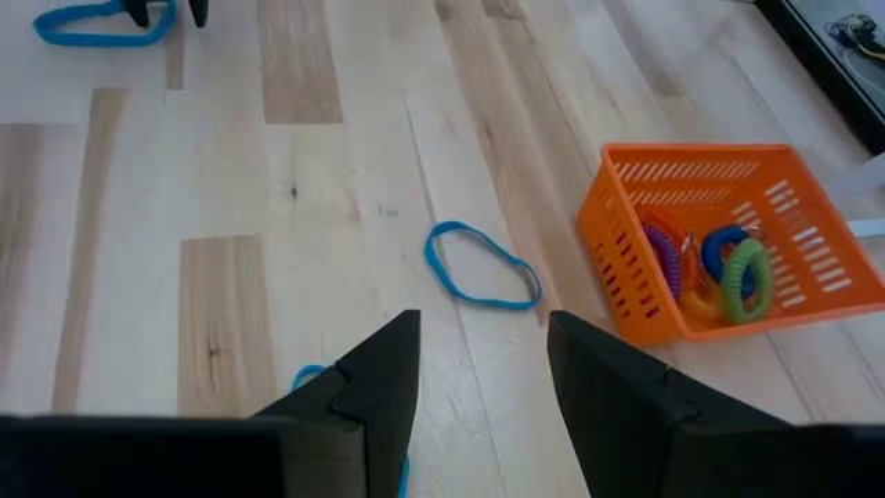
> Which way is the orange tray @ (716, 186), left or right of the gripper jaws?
right
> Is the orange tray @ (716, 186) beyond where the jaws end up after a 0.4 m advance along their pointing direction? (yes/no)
no
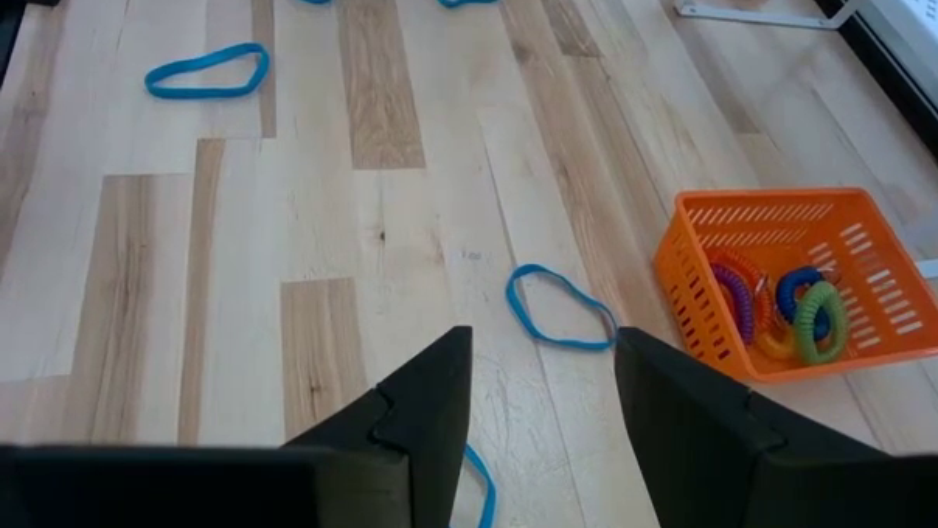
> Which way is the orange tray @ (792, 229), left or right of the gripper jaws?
right
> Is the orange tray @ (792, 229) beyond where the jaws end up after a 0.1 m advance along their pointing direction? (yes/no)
yes
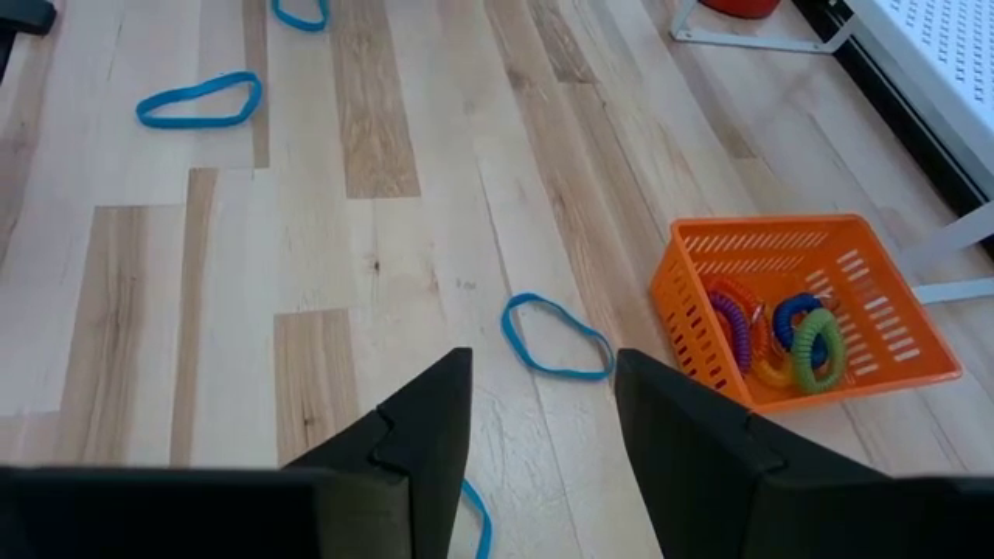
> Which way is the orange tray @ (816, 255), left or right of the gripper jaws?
right
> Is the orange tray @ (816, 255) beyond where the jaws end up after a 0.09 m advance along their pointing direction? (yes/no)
yes
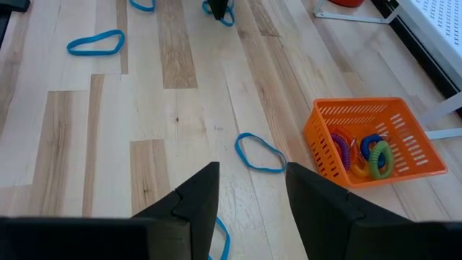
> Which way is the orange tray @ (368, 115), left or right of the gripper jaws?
right
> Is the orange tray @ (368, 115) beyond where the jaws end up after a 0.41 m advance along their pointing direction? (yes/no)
no
